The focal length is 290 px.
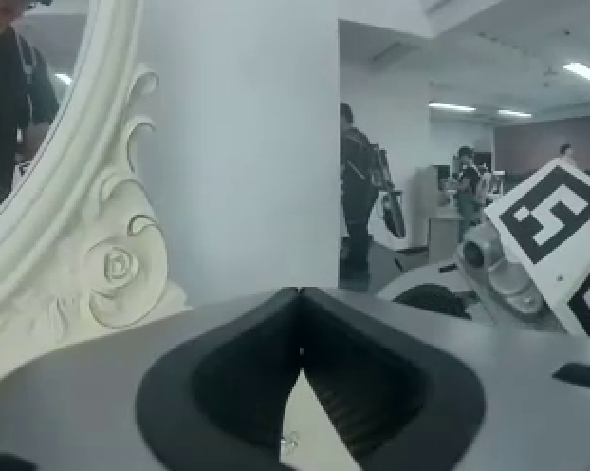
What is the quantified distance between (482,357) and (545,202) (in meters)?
0.135

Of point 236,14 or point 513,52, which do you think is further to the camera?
point 513,52

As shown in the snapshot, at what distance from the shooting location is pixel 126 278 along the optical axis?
0.308 m

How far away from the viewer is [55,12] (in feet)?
0.660

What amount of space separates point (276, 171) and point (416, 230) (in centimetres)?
417.5

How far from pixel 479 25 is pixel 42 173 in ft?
11.571

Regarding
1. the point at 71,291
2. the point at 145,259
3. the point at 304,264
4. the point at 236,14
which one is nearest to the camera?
the point at 71,291

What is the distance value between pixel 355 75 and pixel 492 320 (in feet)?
13.216

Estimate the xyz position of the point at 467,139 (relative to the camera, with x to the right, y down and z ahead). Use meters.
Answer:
(3.037, -1.522, 4.355)

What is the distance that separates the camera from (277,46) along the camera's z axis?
57.6 centimetres

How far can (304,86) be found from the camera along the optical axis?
0.629 meters

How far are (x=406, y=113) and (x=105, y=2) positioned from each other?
14.474 ft

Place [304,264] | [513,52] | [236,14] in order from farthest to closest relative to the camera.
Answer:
[513,52] > [304,264] > [236,14]

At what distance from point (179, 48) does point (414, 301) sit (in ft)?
2.023

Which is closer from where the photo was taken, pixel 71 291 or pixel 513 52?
pixel 71 291

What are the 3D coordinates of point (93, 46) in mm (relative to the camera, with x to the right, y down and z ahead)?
(-228, -194, 229)

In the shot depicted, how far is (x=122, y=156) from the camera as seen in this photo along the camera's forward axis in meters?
0.292

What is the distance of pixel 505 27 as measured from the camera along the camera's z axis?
2.102 meters

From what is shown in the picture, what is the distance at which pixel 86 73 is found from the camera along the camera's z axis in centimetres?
23.2

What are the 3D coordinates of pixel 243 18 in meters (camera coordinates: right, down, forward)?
(-0.121, -0.491, 0.524)

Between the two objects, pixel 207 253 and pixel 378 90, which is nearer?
pixel 207 253

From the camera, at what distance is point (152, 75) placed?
0.288m

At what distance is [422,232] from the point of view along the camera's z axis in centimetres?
437.2
